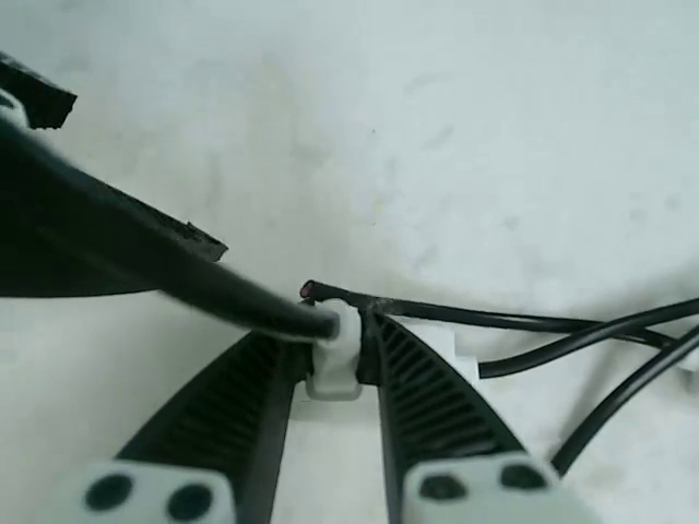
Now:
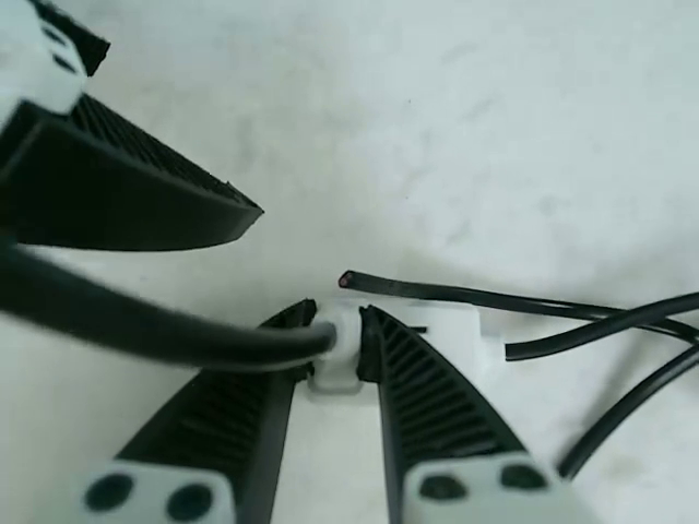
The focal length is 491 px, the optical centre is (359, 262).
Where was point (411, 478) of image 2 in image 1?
on the gripper
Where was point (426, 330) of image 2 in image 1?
hidden
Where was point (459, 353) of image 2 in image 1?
hidden
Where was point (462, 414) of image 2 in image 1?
on the gripper
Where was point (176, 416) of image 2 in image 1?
on the gripper
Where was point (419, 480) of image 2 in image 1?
on the gripper
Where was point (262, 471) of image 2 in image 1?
on the gripper
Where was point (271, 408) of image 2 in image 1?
on the gripper
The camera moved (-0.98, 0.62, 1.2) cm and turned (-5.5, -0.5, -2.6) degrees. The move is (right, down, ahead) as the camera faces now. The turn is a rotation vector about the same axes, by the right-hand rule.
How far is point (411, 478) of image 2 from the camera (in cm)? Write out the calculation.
Match in image 1: it moves with the camera, so can't triangulate
Estimated depth ≈ 7.8 cm
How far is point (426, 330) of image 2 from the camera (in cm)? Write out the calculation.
Match in image 1: hidden, so can't triangulate
Estimated depth ≈ 14.4 cm
